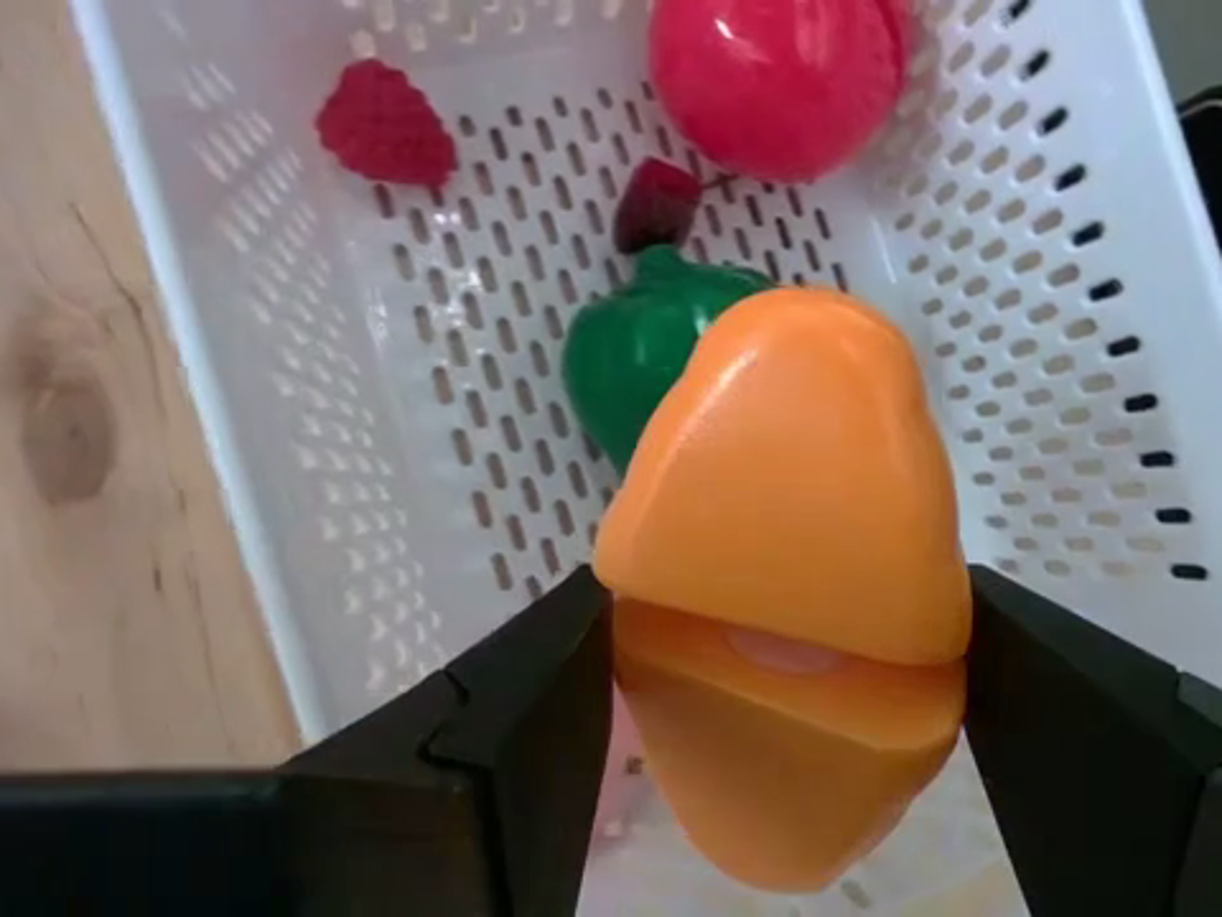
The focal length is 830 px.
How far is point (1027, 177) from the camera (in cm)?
16.5
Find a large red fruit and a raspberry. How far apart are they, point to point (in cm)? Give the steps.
Large red fruit: at (777, 72), depth ≈ 16.3 cm
Raspberry: at (388, 126), depth ≈ 17.1 cm
Gap across the image ≈ 8.1 cm
Depth gap = 17.1 - 16.3 = 0.8 cm
Distance = sqrt(gap across the image^2 + depth gap^2) = sqrt(8.1^2 + 0.8^2) = 8.1 cm
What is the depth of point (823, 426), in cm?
8.9
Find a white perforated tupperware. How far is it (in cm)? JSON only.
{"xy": [248, 436], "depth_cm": 10.2}
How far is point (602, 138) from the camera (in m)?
0.201
